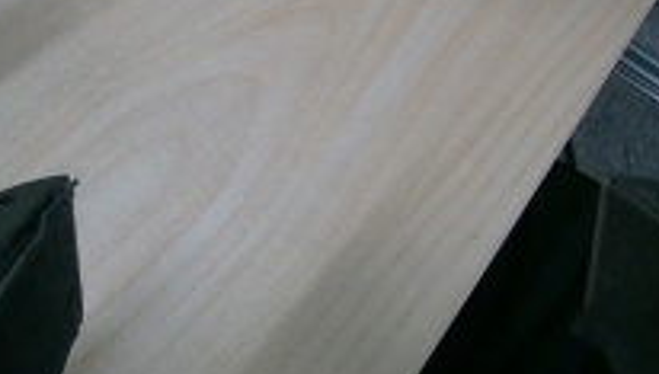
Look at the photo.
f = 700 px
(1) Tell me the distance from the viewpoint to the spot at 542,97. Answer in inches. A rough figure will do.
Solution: 7 inches
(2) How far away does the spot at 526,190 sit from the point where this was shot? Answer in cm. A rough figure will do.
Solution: 16 centimetres
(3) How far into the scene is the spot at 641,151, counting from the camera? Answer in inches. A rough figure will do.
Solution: 42 inches
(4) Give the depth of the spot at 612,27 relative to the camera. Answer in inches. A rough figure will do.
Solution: 8 inches
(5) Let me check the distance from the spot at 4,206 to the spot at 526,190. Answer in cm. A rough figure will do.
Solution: 11 centimetres
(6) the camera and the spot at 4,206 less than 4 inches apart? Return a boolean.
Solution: true
